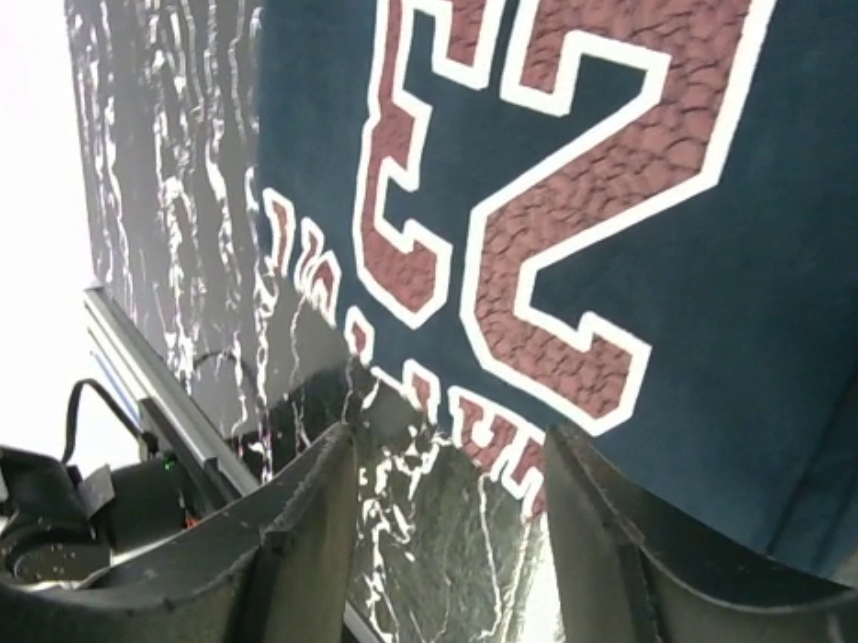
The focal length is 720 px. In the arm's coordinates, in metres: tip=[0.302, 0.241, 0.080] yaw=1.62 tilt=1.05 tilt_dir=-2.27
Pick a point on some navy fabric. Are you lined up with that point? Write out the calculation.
Navy fabric: at (757, 283)
Spot straight below the gripper: (596, 398)
Error right in the image: about 0.039 m
Error up in the image: about 0.032 m
Image right, in the arm's axes = (cos(yaw), sin(yaw)) = (cos(1.62), sin(1.62)) = (-0.049, 0.999)
Image up, in the arm's axes = (-sin(yaw), cos(yaw)) = (-0.999, -0.049)
Move = error right * image right + error up * image up = 0.039 * (-0.049, 0.999) + 0.032 * (-0.999, -0.049) = (-0.034, 0.037) m
Goal = tip + move = (0.302, 0.241) + (-0.034, 0.037) = (0.268, 0.278) m
Distance to move = sqrt((-0.034)^2 + 0.037^2) = 0.050 m
Lined up (within 0.02 m)? 0.050 >= 0.02, so no
